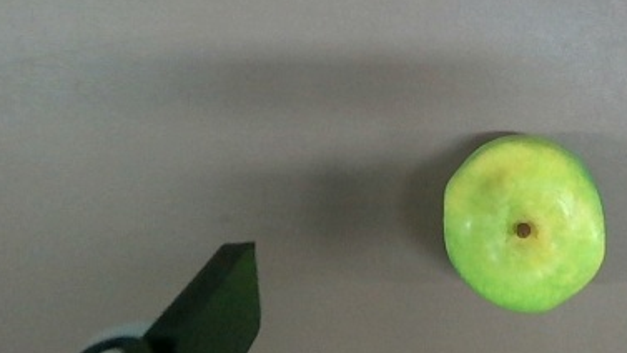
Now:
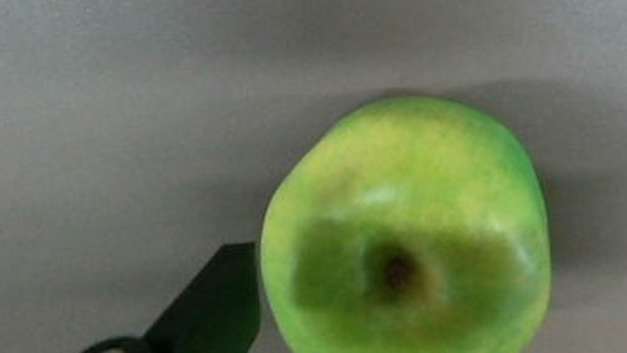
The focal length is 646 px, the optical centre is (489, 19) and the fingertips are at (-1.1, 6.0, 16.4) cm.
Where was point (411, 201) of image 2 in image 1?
[537, 188]
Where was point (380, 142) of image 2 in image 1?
[519, 155]
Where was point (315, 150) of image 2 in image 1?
[475, 160]
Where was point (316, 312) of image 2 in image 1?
[480, 247]
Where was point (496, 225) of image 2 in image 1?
[581, 205]
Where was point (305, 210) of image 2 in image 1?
[475, 190]
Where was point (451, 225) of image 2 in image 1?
[558, 203]
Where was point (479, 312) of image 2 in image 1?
[570, 252]
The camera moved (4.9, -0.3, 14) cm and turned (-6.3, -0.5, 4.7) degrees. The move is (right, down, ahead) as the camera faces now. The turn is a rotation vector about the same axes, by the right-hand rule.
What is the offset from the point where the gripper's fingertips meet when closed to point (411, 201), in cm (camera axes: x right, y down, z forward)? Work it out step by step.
In image 1: (537, 188)
Lens distortion: small
Corrected for the turn = (537, 188) rotated by (6.3, 0.5, -4.7) degrees = (552, 110)
Disparity in x = 552 - 411 = 141 px
Pixels from centre = 552 - 489 = 63 px
Depth = (focal length * move right - pixels from centre * move ahead) / disparity = (646 * 4.9 - 63 * 14) / 141 = (3165.4 - 882) / 141 = 2283.4 / 141 = 16.2 cm
Right of the camera = (x - centre x) * depth / focal length = (411 - 489) * 16.2 / 646 = -2.0 cm
Down from the camera = (y - centre y) * depth / focal length = (201 - 19) * 16.2 / 646 = 4.6 cm
From the fingertips = (right, down, depth) - fingertips = (-2.0, 4.6, 16.2) - (-1.1, 6.0, 16.4) = (-0.9, -1.4, -0.2) cm
Would the fingertips close on that exact spot? maybe
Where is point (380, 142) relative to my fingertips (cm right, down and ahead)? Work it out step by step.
In image 1: (519, 155)
Lens distortion: small
Corrected for the turn = (519, 155) rotated by (6.3, 0.5, -4.7) degrees = (532, 79)
Disparity in x = 532 - 380 = 152 px
Pixels from centre = 532 - 489 = 43 px
Depth = (focal length * move right - pixels from centre * move ahead) / disparity = (646 * 4.9 - 43 * 14) / 152 = (3165.4 - 602) / 152 = 2563.4 / 152 = 16.9 cm
Right of the camera = (x - centre x) * depth / focal length = (380 - 489) * 16.9 / 646 = -2.9 cm
Down from the camera = (y - centre y) * depth / focal length = (142 - 19) * 16.9 / 646 = 3.2 cm
From the fingertips = (right, down, depth) - fingertips = (-2.9, 3.2, 16.9) - (-1.1, 6.0, 16.4) = (-1.8, -2.8, 0.5) cm
Would the fingertips close on that exact spot? no
